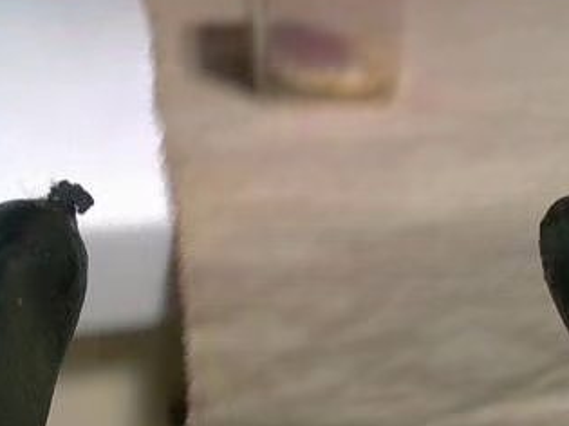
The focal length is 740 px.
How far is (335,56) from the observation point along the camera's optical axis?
264mm

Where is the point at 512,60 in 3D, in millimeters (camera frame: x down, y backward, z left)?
(-69, -331, -102)

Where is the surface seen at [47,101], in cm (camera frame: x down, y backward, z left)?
(-4.2, -27.3, 9.0)

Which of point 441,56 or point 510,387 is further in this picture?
point 441,56

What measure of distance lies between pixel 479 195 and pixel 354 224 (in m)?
0.040

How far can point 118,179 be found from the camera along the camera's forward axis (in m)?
0.219

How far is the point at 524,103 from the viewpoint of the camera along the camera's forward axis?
28.2 centimetres

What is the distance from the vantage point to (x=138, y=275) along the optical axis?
204 millimetres

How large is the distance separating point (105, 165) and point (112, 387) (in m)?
0.071

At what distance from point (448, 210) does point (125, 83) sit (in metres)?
0.144

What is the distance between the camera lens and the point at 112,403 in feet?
0.792

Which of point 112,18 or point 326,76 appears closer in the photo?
point 326,76

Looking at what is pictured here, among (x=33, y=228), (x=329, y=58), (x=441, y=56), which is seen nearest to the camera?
(x=33, y=228)

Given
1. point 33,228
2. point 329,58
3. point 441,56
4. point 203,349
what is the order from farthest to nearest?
point 441,56 > point 329,58 > point 203,349 > point 33,228

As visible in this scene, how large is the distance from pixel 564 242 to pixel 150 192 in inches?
5.42

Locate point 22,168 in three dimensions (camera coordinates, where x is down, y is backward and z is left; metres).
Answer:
(-0.014, -0.224, 0.081)

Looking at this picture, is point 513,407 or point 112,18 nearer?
point 513,407

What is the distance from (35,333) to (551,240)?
67 mm

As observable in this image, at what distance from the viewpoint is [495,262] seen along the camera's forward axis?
219 millimetres

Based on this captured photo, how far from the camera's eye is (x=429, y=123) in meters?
0.261

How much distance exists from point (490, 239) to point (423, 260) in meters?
0.021

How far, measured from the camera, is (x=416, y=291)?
0.705 ft

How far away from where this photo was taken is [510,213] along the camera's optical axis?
216mm
